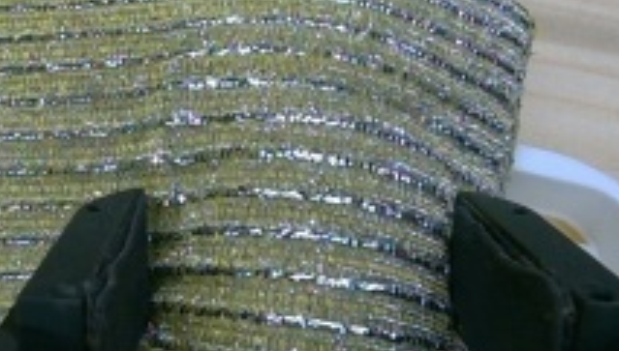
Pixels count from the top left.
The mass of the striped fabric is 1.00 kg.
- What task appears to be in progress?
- Grasping or handling fabric.
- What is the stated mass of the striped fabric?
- The stated mass of the striped fabric is 1.00 kg.
- Please report the distance between the lens and the striped gold-and-silver cloth at column 225, row 143. Measure in centimeters.
- 9.1 centimeters
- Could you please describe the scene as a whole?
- A yellowish fabric with dark, shiny metallic stripes fills most of the view, and a black gripper finger is visible on each side in the foreground. At the right, part of a pale object with a rounded rim can be seen beside the fabric. The surface in the background appears to be light-coloured wood.
- Next, the distance between the striped gold-and-silver cloth at column 225, row 143 and the point at column 178, row 102. Measure in centimeters.
- 1.0 centimeters
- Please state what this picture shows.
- The picture shows a striped, glittering fabric item positioned between two black gripper fingers, with a pale object and a light wooden surface partly visible behind it.
